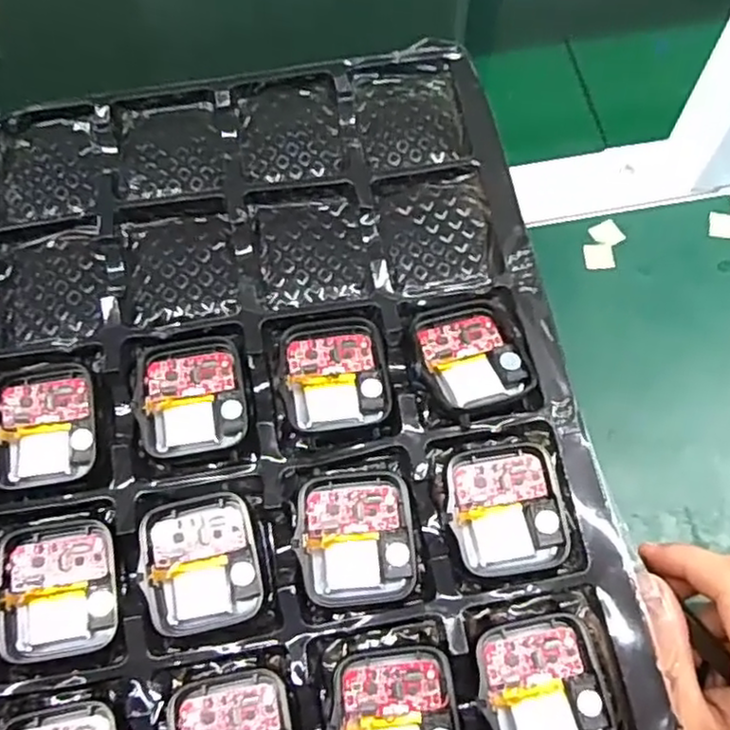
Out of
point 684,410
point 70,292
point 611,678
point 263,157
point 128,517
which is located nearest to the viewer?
point 611,678

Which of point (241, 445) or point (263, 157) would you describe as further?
point (263, 157)

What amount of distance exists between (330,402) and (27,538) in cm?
11.1

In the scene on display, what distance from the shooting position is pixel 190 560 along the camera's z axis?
0.692ft

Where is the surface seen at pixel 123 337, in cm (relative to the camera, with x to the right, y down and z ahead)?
(-8.6, -0.8, 24.0)

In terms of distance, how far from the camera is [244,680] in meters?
0.199

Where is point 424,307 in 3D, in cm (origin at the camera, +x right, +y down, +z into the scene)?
(2.2, -2.0, 25.0)

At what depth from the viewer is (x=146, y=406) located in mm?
233

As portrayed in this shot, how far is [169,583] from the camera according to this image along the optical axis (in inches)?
8.20

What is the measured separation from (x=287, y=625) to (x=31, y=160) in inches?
8.63

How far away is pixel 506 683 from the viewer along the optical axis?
0.194m

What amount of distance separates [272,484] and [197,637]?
0.054 meters

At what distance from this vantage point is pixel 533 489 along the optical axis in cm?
21.8

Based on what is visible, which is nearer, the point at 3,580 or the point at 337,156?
the point at 3,580

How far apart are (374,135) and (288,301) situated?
0.087 metres

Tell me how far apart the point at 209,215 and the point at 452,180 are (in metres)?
0.100

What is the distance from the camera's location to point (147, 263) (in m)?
0.265

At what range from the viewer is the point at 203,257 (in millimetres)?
265

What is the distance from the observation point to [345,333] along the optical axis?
245 millimetres

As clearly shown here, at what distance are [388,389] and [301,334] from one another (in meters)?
0.038

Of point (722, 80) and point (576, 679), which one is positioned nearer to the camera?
point (576, 679)

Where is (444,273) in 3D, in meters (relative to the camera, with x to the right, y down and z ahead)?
(0.030, -0.034, 0.261)

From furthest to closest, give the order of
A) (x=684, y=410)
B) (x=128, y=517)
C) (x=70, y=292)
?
(x=684, y=410), (x=70, y=292), (x=128, y=517)
